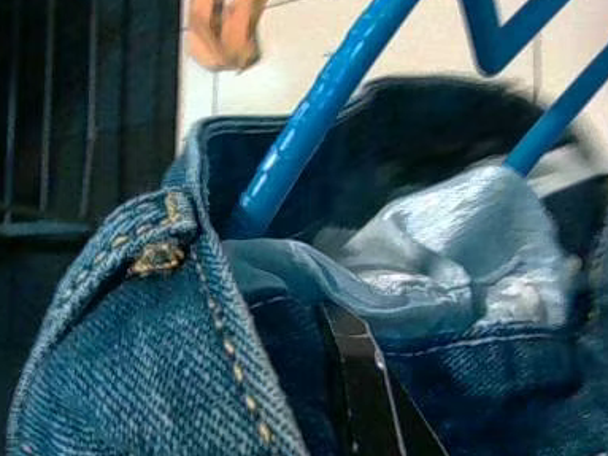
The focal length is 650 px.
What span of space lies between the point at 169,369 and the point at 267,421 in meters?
0.012

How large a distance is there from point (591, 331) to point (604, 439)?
0.040m

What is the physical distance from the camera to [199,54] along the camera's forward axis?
1.193 metres

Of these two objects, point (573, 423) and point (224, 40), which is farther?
point (224, 40)

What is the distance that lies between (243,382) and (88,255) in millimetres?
26

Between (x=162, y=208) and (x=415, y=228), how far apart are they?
0.366ft

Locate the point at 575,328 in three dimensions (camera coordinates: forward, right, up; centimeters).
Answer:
(16.4, 6.7, -2.5)

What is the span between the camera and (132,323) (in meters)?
0.070

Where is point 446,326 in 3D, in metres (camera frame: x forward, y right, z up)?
(0.145, 0.031, -0.022)

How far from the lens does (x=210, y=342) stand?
0.065m

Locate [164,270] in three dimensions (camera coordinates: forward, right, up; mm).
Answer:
(72, -16, -5)

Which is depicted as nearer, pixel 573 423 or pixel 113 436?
pixel 113 436

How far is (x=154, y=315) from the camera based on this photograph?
6.9cm

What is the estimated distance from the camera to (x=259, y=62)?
1145 mm

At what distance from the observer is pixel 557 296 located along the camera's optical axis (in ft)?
0.523

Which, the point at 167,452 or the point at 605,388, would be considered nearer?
the point at 167,452

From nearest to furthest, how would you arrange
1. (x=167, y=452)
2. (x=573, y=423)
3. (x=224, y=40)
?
(x=167, y=452)
(x=573, y=423)
(x=224, y=40)

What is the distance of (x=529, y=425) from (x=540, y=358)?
16 millimetres

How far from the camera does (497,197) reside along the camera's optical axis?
0.167 meters

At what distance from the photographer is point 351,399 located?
0.078 meters

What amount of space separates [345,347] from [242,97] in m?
1.100

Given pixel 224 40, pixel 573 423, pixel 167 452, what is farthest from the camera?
pixel 224 40

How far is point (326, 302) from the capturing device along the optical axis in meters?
0.106
